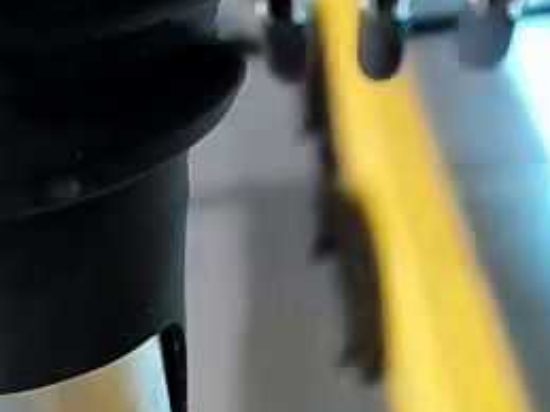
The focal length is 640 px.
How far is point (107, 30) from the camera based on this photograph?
5.4 centimetres

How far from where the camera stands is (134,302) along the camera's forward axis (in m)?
0.087

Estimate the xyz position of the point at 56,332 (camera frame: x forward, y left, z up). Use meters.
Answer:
(0.081, 0.027, -0.015)

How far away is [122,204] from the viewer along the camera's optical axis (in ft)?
0.247

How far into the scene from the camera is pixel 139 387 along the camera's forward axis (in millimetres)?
99

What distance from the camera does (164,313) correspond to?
10.1cm

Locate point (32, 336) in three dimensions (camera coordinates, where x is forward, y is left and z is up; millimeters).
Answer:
(80, 29, -16)

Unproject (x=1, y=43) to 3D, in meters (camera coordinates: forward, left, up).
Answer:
(0.051, 0.022, 0.013)

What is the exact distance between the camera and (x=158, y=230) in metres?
0.088

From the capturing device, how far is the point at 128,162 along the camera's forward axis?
6.4cm

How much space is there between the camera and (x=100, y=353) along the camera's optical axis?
0.287ft

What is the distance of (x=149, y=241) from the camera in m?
0.085
